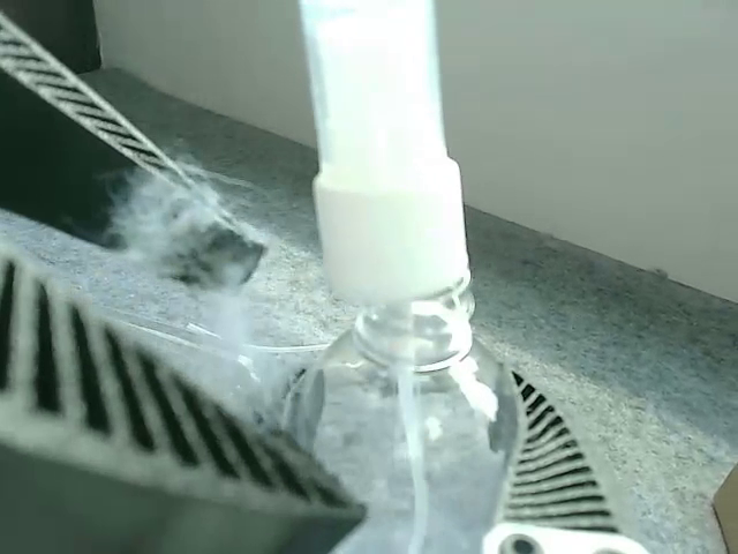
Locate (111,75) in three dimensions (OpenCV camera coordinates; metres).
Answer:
(-0.350, -0.261, 0.673)

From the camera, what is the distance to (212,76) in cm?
59.2

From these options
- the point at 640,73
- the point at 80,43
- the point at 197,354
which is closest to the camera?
the point at 197,354

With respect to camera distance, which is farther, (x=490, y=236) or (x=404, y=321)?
(x=490, y=236)

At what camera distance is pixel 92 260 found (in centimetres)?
34.8

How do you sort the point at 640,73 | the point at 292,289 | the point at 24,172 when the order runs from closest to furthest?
the point at 24,172 → the point at 292,289 → the point at 640,73

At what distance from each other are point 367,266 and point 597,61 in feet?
1.274

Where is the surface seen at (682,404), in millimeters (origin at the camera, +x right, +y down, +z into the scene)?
(179, 76, 312)

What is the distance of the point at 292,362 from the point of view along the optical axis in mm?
295

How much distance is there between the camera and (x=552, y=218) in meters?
0.463

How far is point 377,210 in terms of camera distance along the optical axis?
7.7 centimetres

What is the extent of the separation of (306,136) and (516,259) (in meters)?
0.273

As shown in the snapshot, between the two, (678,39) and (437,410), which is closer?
(437,410)

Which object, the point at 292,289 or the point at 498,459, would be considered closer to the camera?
the point at 498,459

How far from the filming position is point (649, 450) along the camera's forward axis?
10.98 inches

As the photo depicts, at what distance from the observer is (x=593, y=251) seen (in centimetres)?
45.2

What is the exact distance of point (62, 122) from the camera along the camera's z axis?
3.21 inches

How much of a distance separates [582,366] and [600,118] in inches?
7.99

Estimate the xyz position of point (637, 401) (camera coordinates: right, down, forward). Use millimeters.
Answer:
(151, 73, 309)

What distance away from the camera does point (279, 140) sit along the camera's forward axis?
0.569 m

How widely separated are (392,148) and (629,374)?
0.307 meters

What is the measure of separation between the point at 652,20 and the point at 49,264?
1.449ft

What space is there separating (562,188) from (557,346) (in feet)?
0.545
